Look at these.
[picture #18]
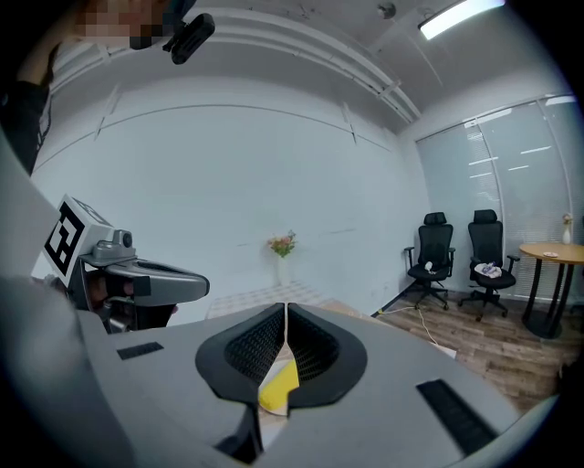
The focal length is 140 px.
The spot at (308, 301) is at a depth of 0.641 meters.
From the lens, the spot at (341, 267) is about 1.116 meters away.
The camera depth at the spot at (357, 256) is 1.192 meters.
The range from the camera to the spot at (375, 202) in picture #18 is 1.328 meters.
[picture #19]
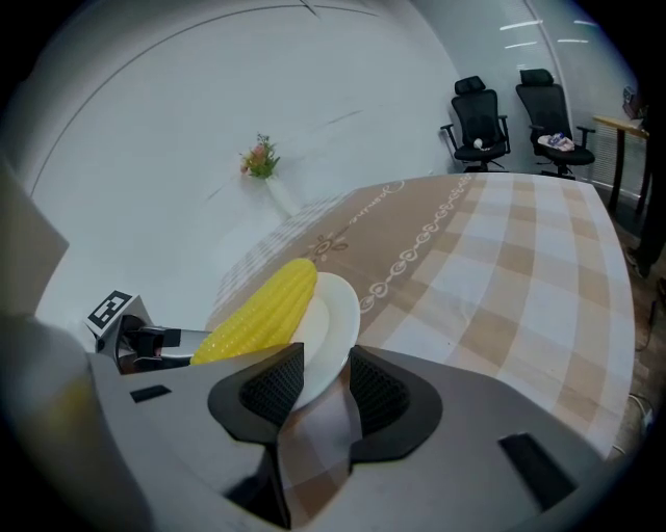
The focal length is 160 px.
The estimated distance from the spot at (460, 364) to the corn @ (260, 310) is 0.157 meters.
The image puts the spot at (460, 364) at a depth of 0.068 meters.
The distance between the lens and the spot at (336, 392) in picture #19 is 0.094 meters.
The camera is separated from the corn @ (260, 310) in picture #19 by 0.135 meters.
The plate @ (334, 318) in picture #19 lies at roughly 0.132 meters from the camera.
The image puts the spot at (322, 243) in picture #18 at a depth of 1.048 meters.
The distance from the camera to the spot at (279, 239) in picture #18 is 0.805 meters.
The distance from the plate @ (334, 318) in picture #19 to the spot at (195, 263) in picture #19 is 0.777 meters.
